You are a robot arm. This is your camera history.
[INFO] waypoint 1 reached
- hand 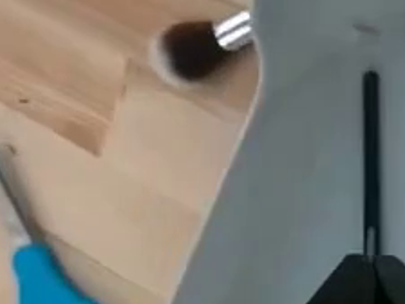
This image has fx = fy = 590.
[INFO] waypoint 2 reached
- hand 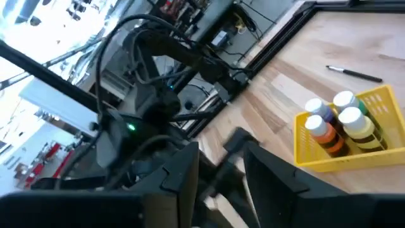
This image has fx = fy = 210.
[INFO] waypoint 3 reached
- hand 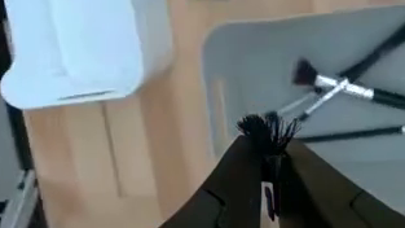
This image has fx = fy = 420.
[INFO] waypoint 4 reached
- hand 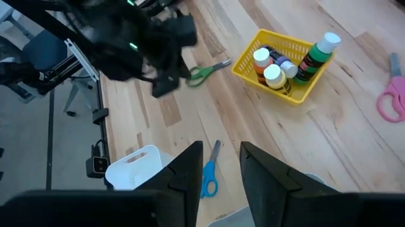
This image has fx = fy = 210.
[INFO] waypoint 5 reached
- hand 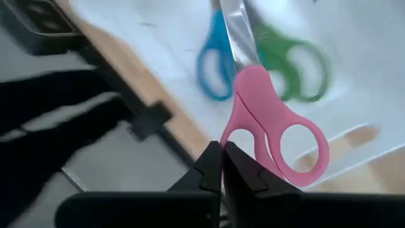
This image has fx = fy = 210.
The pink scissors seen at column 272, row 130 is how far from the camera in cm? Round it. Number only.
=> 10
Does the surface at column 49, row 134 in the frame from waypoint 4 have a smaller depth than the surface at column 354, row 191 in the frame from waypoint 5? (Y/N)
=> N
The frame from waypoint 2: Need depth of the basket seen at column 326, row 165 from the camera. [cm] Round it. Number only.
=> 33
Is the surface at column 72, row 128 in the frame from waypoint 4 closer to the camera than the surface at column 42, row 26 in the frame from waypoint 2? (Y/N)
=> Y
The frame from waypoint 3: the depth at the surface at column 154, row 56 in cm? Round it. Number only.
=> 34
